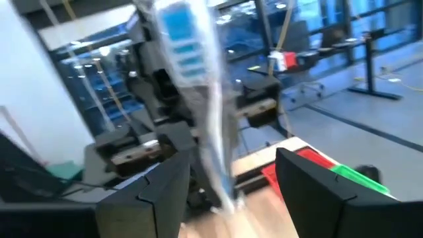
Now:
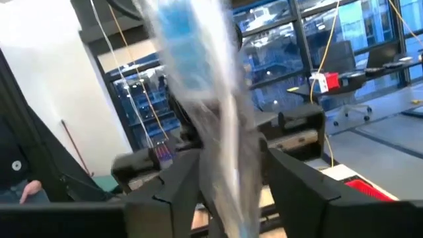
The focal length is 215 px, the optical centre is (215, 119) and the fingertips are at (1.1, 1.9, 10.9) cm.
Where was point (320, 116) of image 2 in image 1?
[277, 87]
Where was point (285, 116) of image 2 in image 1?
[247, 87]
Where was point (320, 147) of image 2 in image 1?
[276, 114]
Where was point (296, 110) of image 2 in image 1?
[257, 82]
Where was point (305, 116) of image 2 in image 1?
[265, 87]
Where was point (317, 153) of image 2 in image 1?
[272, 118]
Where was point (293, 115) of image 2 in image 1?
[254, 87]
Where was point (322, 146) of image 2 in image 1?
[278, 115]
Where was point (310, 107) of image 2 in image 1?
[269, 80]
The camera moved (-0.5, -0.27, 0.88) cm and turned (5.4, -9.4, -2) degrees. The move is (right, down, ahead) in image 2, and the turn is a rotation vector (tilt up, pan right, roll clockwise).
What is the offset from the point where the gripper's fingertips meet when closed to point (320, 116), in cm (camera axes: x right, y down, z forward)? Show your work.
Match in image 1: (277, 87)
Lens distortion: small
With the camera's turn undone = (277, 87) rotated by (-5.4, 9.4, 2) degrees = (318, 109)
Disparity in y = 109 - 116 = -7 px, too small to triangulate
Estimated depth: about 17.8 cm
Right of the camera = (x - centre x) * depth / focal length = (320 - 215) * 17.8 / 215 = 8.7 cm
Down from the camera = (y - centre y) * depth / focal length = (116 - 119) * 17.8 / 215 = -0.2 cm
Offset = (right, down, depth) - fingertips = (8.7, -0.2, 17.8) - (1.1, 1.9, 10.9) = (7.6, -2.1, 6.9) cm
Between the fingers? no
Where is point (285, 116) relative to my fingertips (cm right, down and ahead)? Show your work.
Match in image 1: (247, 87)
Lens distortion: small
With the camera's turn undone = (247, 87) rotated by (-5.4, 9.4, 2) degrees = (285, 108)
Disparity in y = 108 - 116 = -8 px, too small to triangulate
Estimated depth: about 18.1 cm
Right of the camera = (x - centre x) * depth / focal length = (285 - 215) * 18.1 / 215 = 5.9 cm
Down from the camera = (y - centre y) * depth / focal length = (116 - 119) * 18.1 / 215 = -0.3 cm
Offset = (right, down, depth) - fingertips = (5.9, -0.3, 18.1) - (1.1, 1.9, 10.9) = (4.8, -2.2, 7.2) cm
Between the fingers? no
